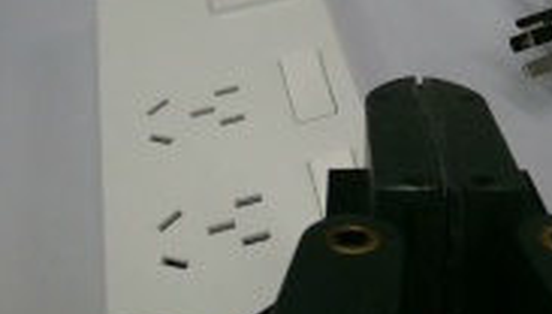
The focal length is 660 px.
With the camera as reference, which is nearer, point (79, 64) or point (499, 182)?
point (499, 182)

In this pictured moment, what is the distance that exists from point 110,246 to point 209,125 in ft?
0.154

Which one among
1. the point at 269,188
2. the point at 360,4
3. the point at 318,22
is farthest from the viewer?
the point at 360,4

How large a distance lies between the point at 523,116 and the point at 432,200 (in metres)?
0.166

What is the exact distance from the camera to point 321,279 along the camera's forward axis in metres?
0.064

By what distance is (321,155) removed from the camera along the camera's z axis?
0.657 feet

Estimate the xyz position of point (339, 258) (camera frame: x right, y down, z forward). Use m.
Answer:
(0.007, 0.010, 0.067)

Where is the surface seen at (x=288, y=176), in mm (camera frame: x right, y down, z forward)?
(4, 5, 198)

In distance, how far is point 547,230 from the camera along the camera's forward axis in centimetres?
6.8

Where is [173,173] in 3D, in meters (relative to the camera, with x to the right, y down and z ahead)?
(-0.030, 0.005, 0.207)

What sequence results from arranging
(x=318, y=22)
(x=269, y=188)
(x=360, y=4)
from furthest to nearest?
(x=360, y=4)
(x=318, y=22)
(x=269, y=188)

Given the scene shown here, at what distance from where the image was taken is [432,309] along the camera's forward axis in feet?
0.251

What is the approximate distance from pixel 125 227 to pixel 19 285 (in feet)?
0.158

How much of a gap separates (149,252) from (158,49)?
7.9 cm

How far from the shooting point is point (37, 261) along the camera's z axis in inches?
8.93

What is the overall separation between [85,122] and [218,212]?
0.087 metres

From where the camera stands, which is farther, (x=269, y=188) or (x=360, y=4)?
(x=360, y=4)

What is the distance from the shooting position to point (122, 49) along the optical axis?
242mm

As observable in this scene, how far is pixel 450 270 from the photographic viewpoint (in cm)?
7.6

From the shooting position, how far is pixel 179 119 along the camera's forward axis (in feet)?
0.717

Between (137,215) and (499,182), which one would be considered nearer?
(499,182)

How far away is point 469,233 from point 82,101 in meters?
0.215

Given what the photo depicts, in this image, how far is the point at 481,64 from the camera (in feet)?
0.790
